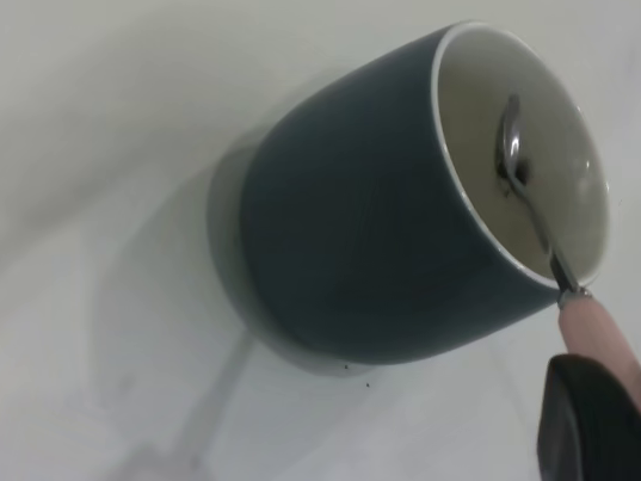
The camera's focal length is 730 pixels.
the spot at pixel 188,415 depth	21 cm
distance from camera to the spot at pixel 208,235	23 cm
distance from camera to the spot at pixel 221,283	23 cm
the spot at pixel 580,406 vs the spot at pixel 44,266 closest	The spot at pixel 580,406
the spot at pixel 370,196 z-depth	19 cm
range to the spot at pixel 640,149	47 cm
